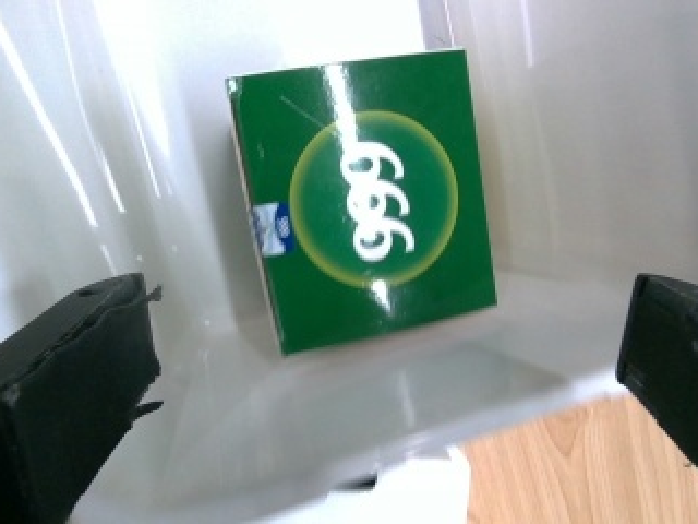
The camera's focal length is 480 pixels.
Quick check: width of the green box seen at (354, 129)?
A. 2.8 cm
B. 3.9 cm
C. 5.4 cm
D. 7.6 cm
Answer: D.
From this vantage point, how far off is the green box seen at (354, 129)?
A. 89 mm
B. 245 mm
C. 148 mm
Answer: C.
